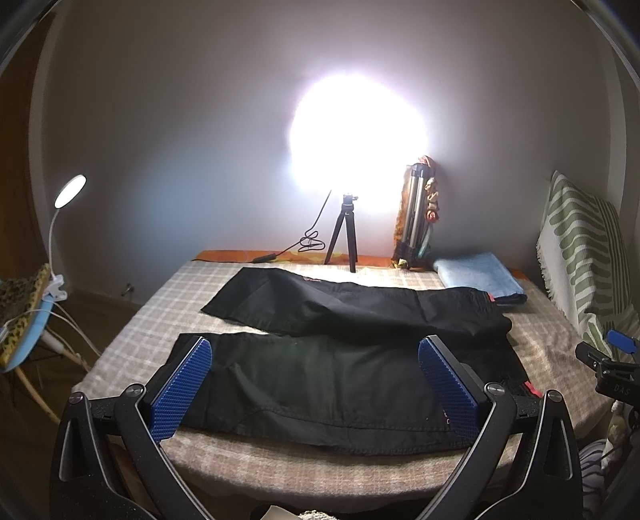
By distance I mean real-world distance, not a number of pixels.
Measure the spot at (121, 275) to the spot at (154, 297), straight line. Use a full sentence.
Measured in 3D, the distance from the spot at (121, 275) to the spot at (154, 297) is 61.5 centimetres.
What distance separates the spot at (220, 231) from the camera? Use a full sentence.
From the viewpoint of this photo, the spot at (220, 231) is 73.9 centimetres away.
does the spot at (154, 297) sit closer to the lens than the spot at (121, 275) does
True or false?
true
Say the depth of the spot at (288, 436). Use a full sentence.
The distance from the camera to the spot at (288, 436) is 25.8 centimetres.
